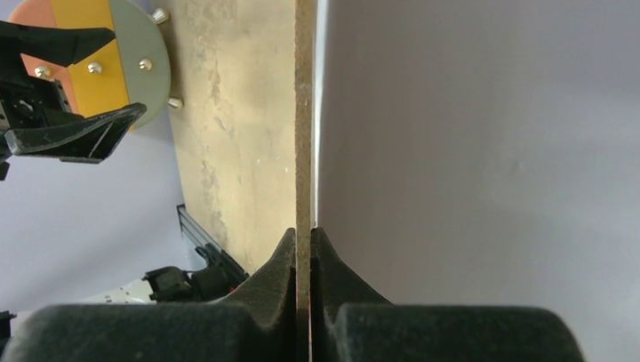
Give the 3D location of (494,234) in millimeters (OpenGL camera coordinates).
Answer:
(116, -36, -258)

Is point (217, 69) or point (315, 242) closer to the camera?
point (315, 242)

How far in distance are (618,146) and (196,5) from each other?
0.557m

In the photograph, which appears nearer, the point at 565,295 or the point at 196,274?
the point at 565,295

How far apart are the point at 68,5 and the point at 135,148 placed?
332 millimetres

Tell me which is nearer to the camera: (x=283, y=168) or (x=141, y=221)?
(x=283, y=168)

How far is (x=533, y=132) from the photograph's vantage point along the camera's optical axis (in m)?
0.223

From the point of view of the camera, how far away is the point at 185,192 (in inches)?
34.36

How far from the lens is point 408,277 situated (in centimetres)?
33.6

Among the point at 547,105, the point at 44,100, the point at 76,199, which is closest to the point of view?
the point at 547,105

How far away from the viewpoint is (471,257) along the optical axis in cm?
27.7

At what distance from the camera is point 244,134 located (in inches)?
21.23

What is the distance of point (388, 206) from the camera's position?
1.104 feet

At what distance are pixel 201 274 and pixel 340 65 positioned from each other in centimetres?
52.0

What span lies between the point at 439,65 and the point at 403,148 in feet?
0.227

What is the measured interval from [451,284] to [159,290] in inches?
20.46

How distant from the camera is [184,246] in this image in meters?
0.985

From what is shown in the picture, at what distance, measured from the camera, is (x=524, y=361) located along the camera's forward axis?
31 millimetres

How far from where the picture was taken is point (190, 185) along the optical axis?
82.2cm

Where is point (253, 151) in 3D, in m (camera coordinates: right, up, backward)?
(-0.091, 0.040, -0.530)

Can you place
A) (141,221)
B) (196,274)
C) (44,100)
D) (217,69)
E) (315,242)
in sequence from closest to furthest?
(315,242) < (44,100) < (217,69) < (196,274) < (141,221)

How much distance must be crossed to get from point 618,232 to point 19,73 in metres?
0.503

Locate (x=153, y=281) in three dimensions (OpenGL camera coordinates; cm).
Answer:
(-28.9, -17.4, -65.3)
